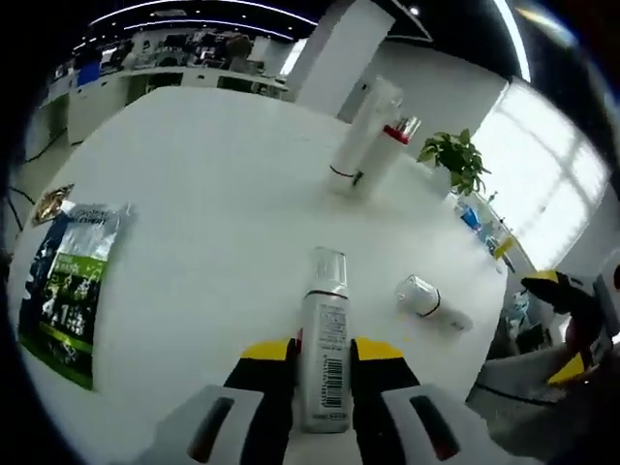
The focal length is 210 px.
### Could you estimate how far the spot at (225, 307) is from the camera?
approximately 12.5 cm

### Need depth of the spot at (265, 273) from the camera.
approximately 16.0 cm

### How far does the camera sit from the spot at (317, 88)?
approximately 204.8 cm

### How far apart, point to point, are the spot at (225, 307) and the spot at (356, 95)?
approximately 368.2 cm

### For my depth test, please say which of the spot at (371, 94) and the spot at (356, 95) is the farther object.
the spot at (356, 95)

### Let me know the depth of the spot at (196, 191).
approximately 18.4 cm

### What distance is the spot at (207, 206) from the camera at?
approximately 17.8 cm

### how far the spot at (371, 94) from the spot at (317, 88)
approximately 258.0 cm

